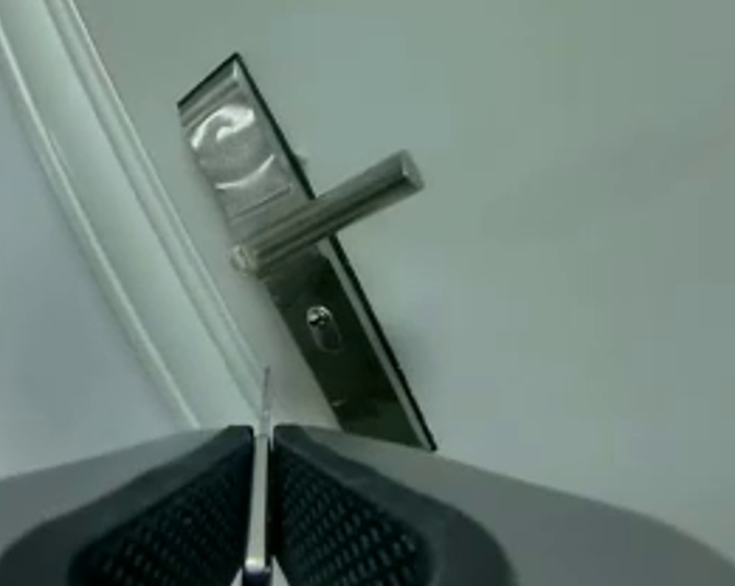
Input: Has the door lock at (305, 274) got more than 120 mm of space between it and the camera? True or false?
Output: True.
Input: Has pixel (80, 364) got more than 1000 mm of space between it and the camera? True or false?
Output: False.
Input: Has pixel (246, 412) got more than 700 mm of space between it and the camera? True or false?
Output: False.
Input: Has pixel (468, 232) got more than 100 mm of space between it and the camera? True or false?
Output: True.
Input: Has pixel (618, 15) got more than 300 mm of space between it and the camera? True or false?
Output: False.
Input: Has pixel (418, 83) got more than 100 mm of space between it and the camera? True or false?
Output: True.
